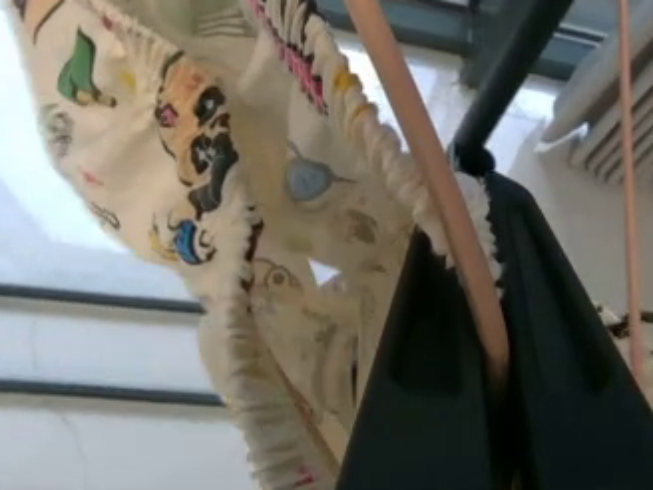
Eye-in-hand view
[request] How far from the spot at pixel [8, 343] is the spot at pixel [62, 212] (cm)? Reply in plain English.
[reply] About 22.2 cm.
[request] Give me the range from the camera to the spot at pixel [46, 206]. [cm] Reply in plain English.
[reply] The camera is 113.9 cm from the spot at pixel [46, 206].
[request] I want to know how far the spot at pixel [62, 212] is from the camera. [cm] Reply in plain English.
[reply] I'd say 113.7 cm.
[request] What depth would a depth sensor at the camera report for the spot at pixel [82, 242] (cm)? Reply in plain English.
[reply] It's 112.4 cm away.
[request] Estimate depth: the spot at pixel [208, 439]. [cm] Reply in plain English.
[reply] Its depth is about 104.3 cm.
